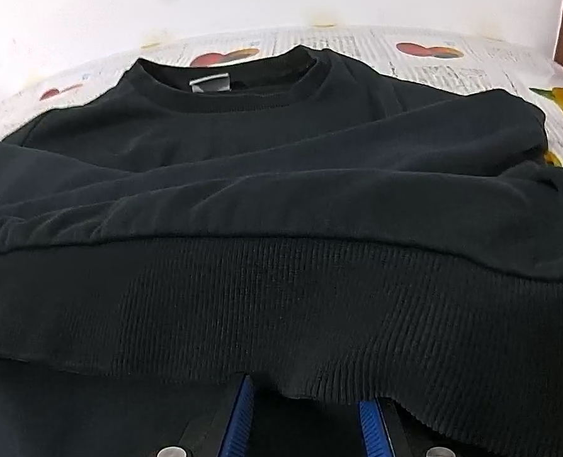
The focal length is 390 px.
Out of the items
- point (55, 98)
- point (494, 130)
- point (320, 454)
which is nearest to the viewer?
point (320, 454)

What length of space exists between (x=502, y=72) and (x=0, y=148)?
50.1 centimetres

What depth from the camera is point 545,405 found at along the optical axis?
81mm

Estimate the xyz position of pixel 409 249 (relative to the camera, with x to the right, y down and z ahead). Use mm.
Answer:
(36, 6, 108)

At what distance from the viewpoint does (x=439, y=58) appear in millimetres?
390

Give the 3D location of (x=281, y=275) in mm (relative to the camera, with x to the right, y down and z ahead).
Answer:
(0, 14, 116)

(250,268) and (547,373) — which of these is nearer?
(547,373)

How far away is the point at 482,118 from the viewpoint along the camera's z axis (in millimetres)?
217

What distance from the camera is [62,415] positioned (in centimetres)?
13.2

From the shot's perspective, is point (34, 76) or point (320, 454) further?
point (34, 76)

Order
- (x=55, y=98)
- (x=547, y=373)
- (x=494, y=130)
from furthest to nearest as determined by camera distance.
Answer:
1. (x=55, y=98)
2. (x=494, y=130)
3. (x=547, y=373)

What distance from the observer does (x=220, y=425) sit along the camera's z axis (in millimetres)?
84

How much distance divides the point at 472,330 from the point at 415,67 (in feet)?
1.14

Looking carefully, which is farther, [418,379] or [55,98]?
[55,98]

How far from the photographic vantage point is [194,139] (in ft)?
0.91

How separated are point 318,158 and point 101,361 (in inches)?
6.17

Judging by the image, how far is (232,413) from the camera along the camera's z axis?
90mm

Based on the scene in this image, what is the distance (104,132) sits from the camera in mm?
308

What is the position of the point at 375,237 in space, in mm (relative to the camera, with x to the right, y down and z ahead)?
(27, 2, 111)

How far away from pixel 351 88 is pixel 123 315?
23.9cm

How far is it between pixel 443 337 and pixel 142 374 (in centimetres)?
9.3

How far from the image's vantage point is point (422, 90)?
0.966 feet
